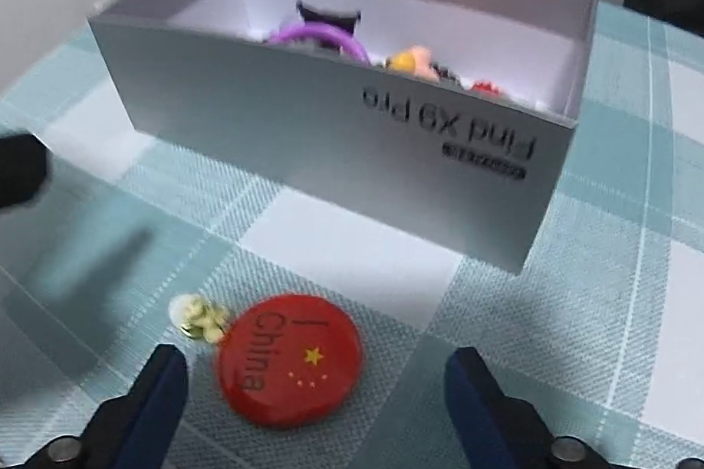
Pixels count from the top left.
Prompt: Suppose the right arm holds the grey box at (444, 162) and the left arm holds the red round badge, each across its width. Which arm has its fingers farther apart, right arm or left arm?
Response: right arm

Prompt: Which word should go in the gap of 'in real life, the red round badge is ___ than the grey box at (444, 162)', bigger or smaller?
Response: smaller

